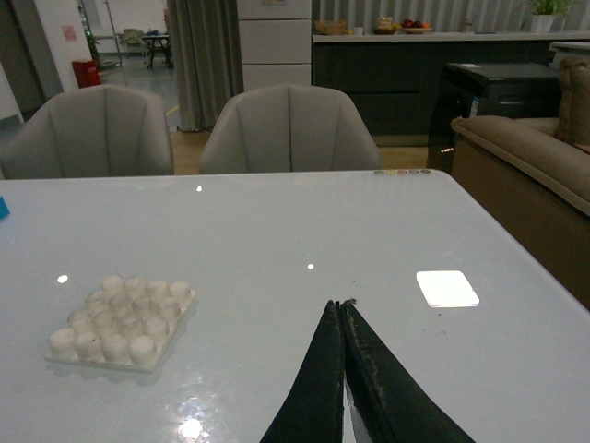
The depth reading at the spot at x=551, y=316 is 466 millimetres.
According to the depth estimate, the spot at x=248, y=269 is 563 millimetres from the camera.
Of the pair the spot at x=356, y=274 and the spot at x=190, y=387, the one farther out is the spot at x=356, y=274.
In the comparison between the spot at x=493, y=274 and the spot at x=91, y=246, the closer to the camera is the spot at x=493, y=274.
